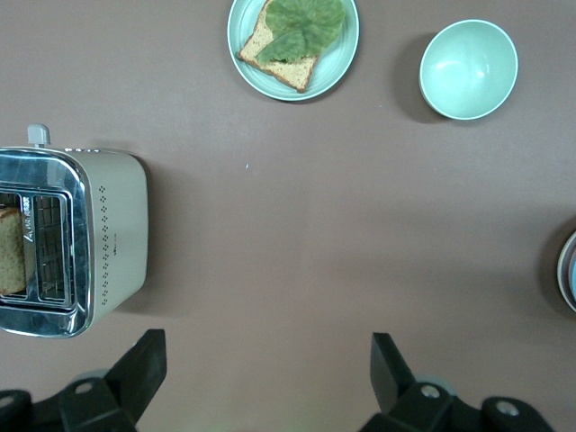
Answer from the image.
Suppose you stand behind the camera facing the same way. Which shoulder, right or left, is the green bowl at 469,67 farther from?
Left.
If I flick the green bowl at 469,67 sideways toward whichever left-or-right border of the image is farthest, does it go right or left?
Left.
